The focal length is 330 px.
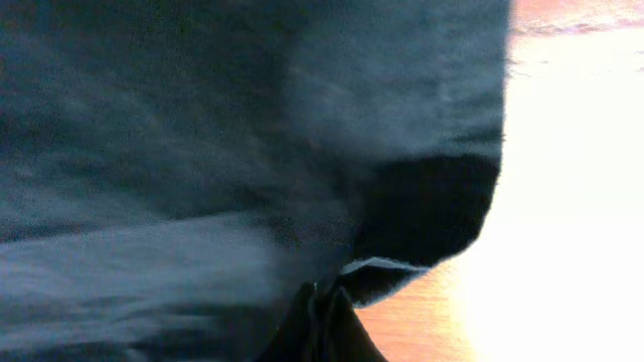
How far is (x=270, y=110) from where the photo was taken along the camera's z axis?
91 millimetres

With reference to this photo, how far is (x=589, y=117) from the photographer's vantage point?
0.254ft

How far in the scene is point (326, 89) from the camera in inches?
3.33

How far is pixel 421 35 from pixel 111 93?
84mm

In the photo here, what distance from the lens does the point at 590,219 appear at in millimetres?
93

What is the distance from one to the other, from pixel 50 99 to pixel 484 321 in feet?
0.545

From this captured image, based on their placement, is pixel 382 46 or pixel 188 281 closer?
pixel 382 46

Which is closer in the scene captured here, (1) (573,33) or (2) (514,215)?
(1) (573,33)

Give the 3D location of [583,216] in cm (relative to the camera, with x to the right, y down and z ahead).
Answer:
(7.6, 1.1, 9.3)

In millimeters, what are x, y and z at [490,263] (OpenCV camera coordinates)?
(58, 28, 109)

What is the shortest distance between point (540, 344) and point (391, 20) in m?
0.137

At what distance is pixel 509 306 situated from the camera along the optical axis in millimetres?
120

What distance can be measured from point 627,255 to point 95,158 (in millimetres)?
168

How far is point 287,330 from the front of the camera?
65 mm

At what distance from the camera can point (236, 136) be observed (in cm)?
9.7

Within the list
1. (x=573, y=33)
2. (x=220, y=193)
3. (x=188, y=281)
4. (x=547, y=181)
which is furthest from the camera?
(x=188, y=281)

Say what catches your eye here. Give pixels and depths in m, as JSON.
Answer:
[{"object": "navy cloth", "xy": [221, 161], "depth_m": 0.102}]

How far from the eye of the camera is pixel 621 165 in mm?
83
